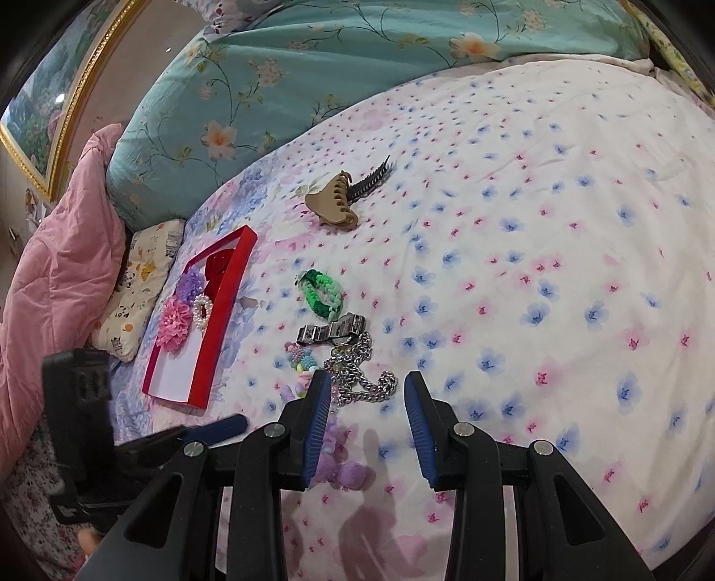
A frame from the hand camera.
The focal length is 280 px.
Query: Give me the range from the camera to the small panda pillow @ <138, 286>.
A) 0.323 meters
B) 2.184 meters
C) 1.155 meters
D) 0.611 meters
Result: D) 0.611 meters
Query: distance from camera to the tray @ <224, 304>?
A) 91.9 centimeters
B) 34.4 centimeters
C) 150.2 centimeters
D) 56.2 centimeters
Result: B) 34.4 centimeters
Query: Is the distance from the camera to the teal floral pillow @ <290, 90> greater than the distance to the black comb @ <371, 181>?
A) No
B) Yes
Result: B) Yes
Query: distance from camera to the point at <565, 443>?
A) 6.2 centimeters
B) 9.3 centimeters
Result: B) 9.3 centimeters
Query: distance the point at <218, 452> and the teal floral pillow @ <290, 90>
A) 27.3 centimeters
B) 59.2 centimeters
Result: B) 59.2 centimeters
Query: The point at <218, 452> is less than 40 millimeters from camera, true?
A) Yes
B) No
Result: B) No
